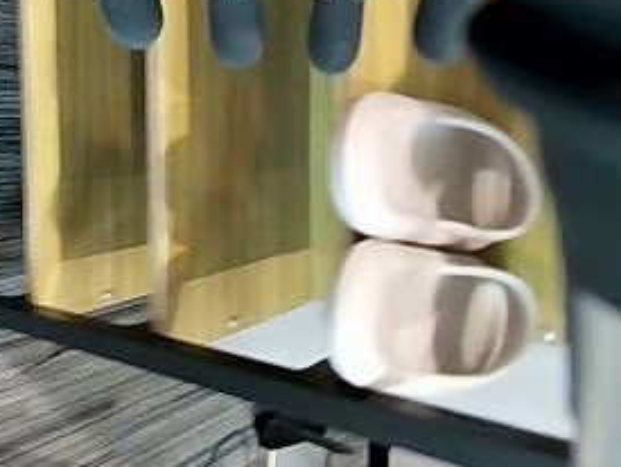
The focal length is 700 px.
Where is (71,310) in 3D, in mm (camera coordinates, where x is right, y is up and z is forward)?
(-227, -72, 701)

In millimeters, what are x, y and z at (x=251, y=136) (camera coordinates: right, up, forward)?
(-51, 85, 619)

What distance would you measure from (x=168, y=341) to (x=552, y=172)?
0.504 metres

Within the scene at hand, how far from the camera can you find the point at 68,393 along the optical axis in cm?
84.1

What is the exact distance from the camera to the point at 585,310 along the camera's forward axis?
80 mm

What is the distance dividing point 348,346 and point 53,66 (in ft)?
1.368

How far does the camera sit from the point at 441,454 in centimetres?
40.6

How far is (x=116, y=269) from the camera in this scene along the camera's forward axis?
0.735 m

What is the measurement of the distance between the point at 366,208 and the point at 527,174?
0.130 meters

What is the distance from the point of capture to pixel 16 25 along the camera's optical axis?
0.723 metres

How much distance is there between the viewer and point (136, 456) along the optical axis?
36.76 inches

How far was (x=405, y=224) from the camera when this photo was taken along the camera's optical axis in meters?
0.458

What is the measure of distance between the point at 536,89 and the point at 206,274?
1.798 feet

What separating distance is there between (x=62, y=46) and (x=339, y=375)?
0.413m

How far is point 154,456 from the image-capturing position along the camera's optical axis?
3.145 ft

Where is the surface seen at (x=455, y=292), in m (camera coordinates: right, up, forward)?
(0.105, -0.042, 0.509)

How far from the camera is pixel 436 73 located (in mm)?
523
